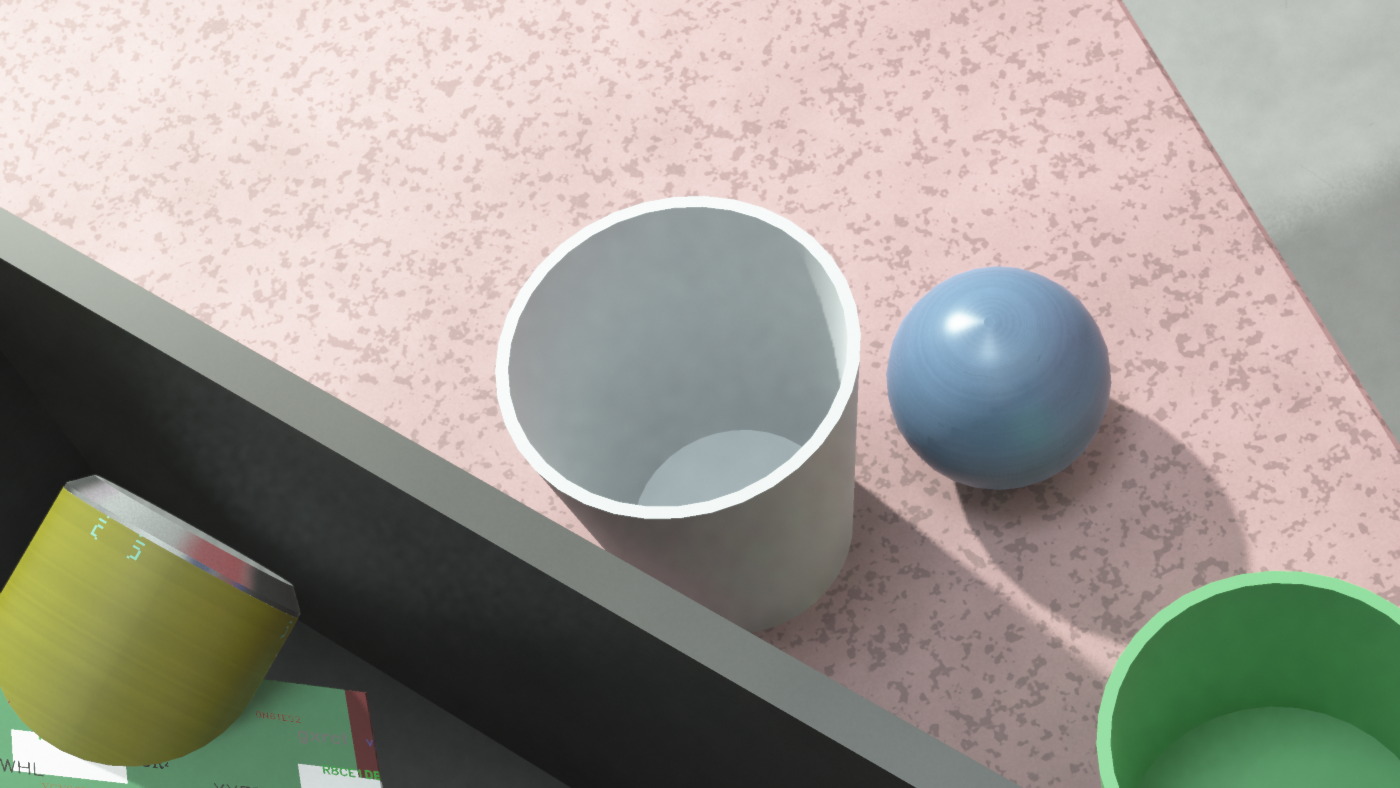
Point 685,340 and the ball at 998,378 are 83 millimetres apart.
The depth of the cup at 694,399 is 731 millimetres.
The vector from point 752,765 to the cup at 694,399 has a length of 177 millimetres.
The z-distance from the camera to the ball at 998,378 is 681 millimetres.
Between point 685,340 and point 752,765, the nearer to the camera turns out to be point 752,765.
distance from point 42,302 to point 293,405 is roughly 77 millimetres
Point 550,526 is at a depth of 549 millimetres.
Point 293,405 lies at roughly 572 millimetres from the camera.
